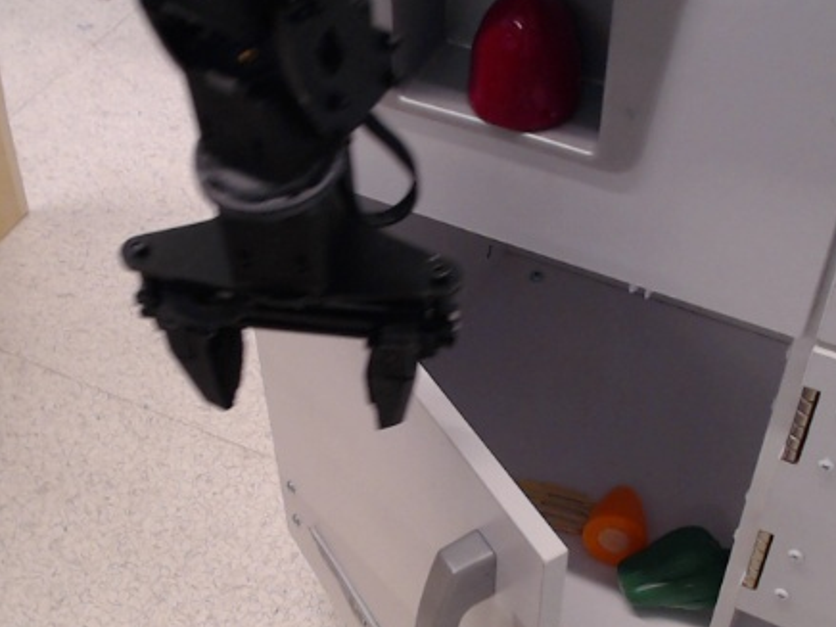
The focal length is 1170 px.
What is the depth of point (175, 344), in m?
0.366
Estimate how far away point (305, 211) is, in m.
0.311
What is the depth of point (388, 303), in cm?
35.0
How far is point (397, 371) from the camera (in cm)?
36.2
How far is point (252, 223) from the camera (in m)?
0.318
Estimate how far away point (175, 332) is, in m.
0.360
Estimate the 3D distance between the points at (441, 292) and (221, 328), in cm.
8.3
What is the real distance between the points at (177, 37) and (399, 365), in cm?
12.1
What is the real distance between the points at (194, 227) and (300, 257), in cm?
4.7
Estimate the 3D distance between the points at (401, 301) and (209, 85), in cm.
9.6
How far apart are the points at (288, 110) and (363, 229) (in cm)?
7.5
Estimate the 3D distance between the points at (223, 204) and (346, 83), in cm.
4.6
